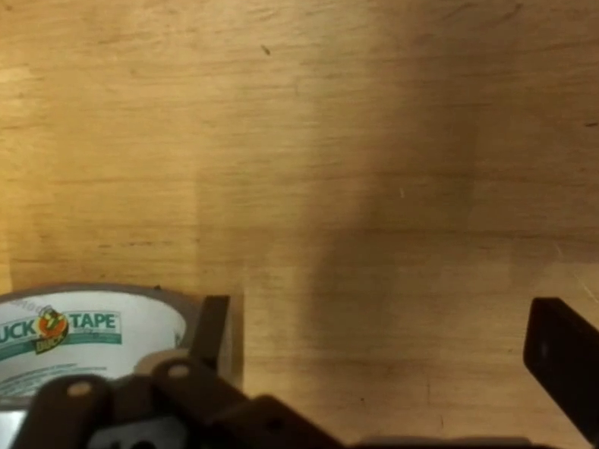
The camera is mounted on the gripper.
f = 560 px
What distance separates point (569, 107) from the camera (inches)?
7.0 inches

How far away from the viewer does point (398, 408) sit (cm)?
20.8 centimetres

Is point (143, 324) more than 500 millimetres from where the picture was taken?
nope

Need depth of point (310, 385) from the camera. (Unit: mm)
210 millimetres

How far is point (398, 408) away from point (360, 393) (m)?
0.015 metres

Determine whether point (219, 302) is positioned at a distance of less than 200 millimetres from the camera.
yep

